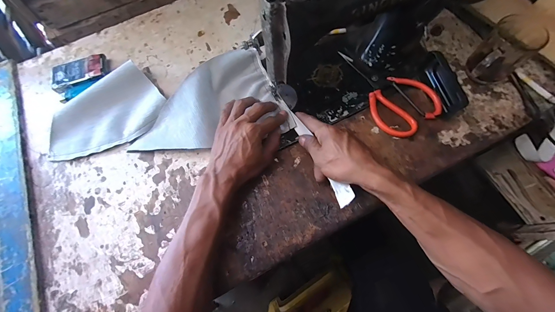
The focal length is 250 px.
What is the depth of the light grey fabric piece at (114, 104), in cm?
44.4
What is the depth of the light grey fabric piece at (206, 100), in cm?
43.3
